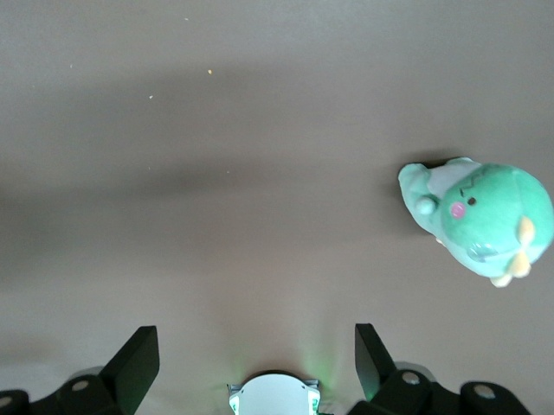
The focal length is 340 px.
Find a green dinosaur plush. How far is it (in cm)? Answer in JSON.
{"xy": [489, 212], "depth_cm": 32.2}
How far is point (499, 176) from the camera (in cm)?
32.2
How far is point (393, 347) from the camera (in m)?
0.638
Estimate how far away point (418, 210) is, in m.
0.410
